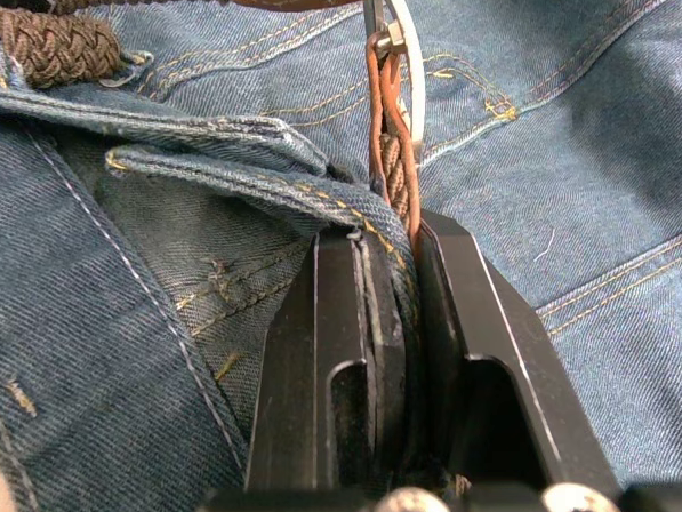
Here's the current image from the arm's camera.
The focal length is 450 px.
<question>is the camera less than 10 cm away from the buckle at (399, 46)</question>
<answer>yes</answer>
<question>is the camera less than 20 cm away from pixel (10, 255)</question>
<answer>yes</answer>
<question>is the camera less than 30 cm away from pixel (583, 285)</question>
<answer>yes</answer>
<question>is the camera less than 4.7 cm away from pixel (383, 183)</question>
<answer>no</answer>
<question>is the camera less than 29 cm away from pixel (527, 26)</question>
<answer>yes</answer>
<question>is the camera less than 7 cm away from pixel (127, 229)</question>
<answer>no</answer>
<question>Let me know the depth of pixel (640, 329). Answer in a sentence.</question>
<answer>That's 13 cm.</answer>
